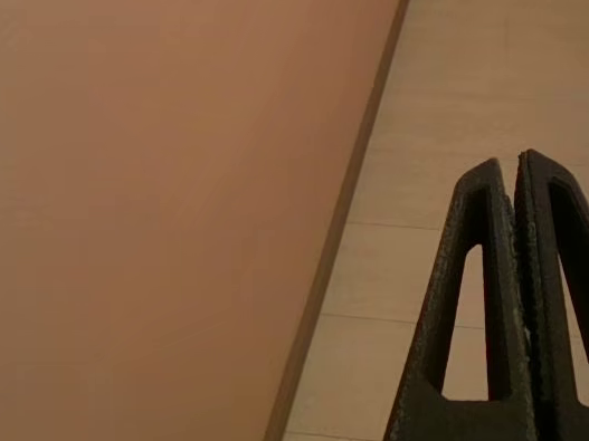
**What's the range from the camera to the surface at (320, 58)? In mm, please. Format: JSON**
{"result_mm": 1067}

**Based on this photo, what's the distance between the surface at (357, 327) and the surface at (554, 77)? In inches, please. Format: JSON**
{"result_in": 30.1}

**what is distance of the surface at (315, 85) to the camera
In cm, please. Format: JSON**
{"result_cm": 105.1}

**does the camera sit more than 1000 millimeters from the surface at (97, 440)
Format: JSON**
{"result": false}

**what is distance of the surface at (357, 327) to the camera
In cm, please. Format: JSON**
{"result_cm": 110.5}

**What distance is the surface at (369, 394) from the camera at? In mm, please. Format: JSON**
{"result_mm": 1016}

